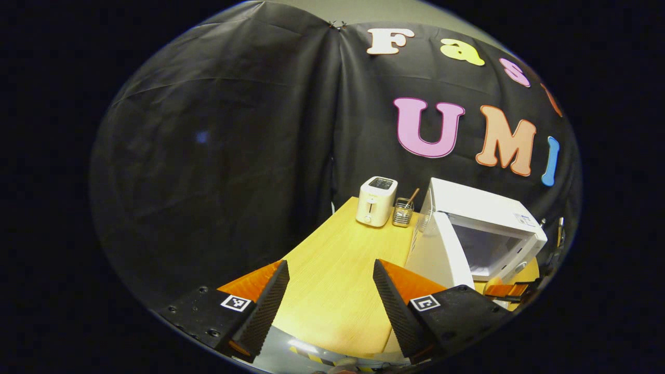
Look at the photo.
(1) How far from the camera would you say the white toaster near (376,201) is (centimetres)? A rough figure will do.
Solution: It's 57 centimetres away.
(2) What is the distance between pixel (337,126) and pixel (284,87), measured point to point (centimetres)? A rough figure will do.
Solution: Approximately 37 centimetres.
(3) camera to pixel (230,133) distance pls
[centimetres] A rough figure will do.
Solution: Close to 39 centimetres.
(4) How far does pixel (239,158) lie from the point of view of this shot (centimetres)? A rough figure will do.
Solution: Estimated at 44 centimetres.
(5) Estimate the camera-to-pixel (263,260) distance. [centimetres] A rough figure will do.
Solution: 60 centimetres, roughly.
